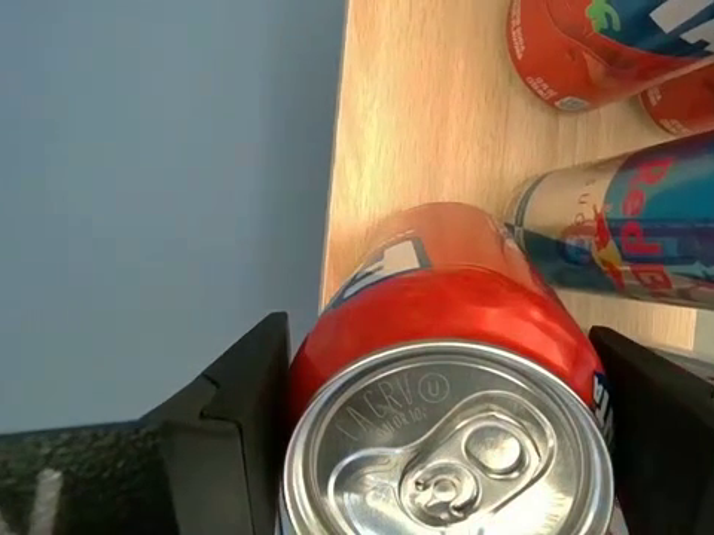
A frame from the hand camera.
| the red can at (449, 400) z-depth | 60 millimeters. |
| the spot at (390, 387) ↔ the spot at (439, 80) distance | 167 millimeters. |
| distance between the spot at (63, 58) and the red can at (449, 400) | 330 millimeters. |
